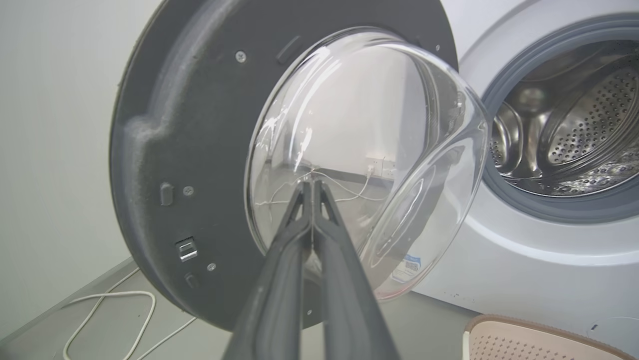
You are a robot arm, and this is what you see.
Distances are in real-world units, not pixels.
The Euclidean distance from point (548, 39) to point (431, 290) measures 585 millimetres.
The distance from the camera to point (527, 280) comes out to 501 millimetres.
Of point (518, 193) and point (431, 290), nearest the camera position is point (518, 193).
